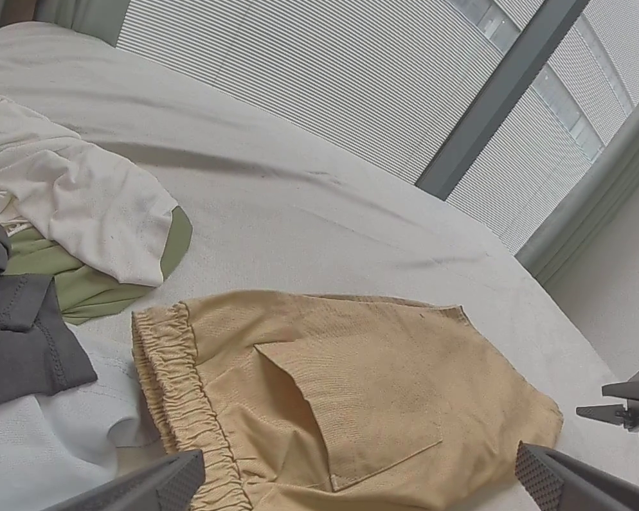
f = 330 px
Distance of point 375,61 relative to point 435,157 in inches? No need to be exact. Just the number.
20
Give me the depth of point 375,61. Report lengths in inches. No need to be exact. Just the number.
45
Which object lies further away from the lens, point 544,403 or point 357,222?
point 357,222
What depth would a depth sensor at the camera report for point 602,119 in inches? No need to be exact. Just the number.
51
From the camera's point of view, is point 231,448 more than 3.8 in away? (Y/N)
Y
In this picture, how far from the camera is point 468,112 in inches? No need to be exact. Just the number.
52
How far is point 435,157 from me, looking through this camera in inches? No need to be exact. Just the number.
56
Point 357,222 to point 468,112, how far in inches? No need to be exact. Just the number.
43
